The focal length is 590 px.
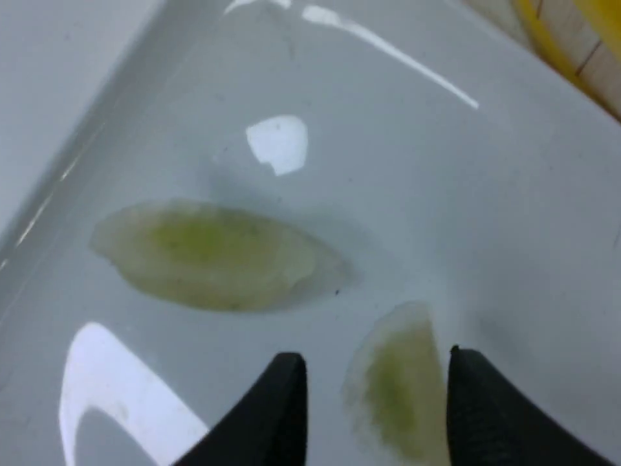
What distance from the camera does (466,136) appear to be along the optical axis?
0.608 ft

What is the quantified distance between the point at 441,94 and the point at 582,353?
0.092m

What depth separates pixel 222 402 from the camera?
0.207m

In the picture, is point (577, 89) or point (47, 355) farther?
point (47, 355)

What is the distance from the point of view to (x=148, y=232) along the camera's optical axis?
212 millimetres

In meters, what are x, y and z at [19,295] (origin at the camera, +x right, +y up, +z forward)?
(-0.105, -0.023, 0.223)

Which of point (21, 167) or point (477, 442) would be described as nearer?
point (477, 442)

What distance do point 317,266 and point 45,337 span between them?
106 millimetres

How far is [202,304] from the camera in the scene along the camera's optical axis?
20.7cm

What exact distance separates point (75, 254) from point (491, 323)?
5.86 inches

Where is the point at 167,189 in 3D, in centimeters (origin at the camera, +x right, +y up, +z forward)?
(-5.1, 1.6, 21.4)

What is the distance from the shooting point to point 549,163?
176 millimetres

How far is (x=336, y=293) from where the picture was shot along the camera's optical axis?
19.7 cm

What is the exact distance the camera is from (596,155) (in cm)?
16.8

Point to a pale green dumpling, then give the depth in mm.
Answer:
[398, 382], 188 mm

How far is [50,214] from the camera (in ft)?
0.734

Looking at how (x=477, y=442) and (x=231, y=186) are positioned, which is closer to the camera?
(x=477, y=442)

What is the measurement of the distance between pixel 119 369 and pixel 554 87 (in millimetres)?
175
